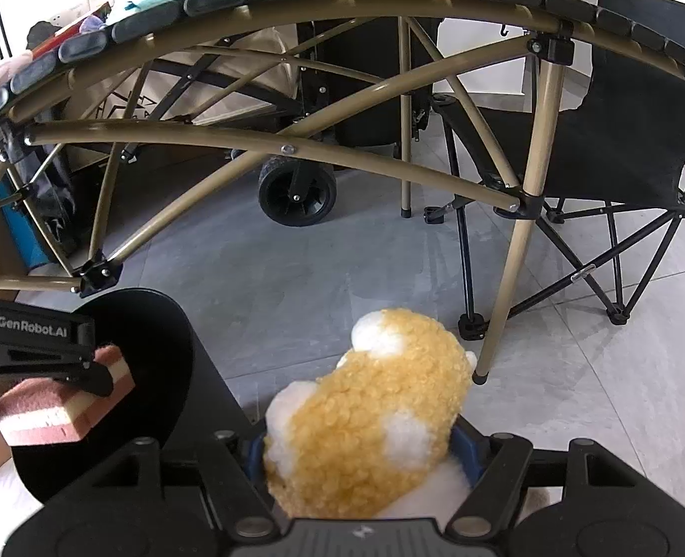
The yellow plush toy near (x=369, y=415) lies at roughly four inches from the camera.
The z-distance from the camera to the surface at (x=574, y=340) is twenty-one inches.
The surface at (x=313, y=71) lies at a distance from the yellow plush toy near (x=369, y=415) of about twenty-six inches.
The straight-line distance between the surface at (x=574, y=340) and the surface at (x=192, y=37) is twenty-six inches.
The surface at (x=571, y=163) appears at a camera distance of sixteen inches.
